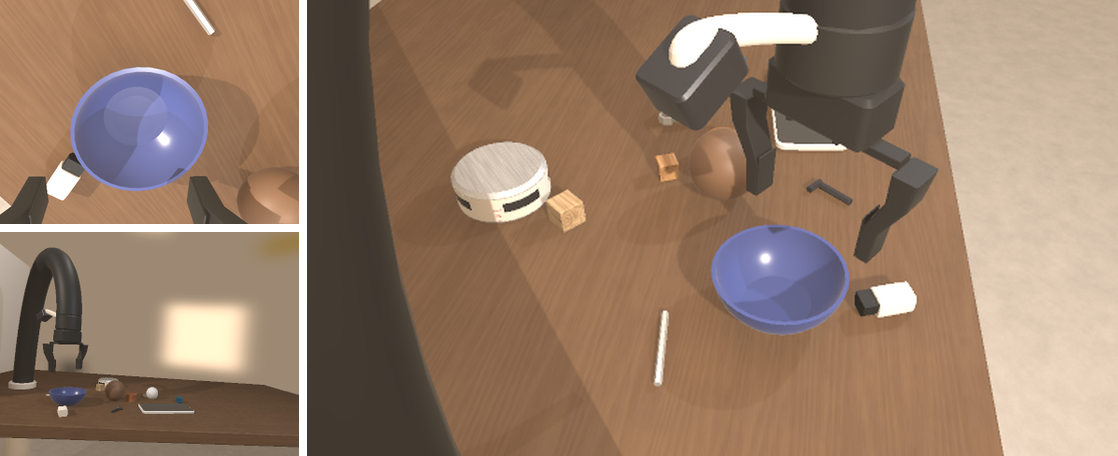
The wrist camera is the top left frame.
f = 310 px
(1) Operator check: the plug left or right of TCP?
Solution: left
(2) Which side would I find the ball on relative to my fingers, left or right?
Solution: right
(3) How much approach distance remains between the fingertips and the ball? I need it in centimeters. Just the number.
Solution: 4.9
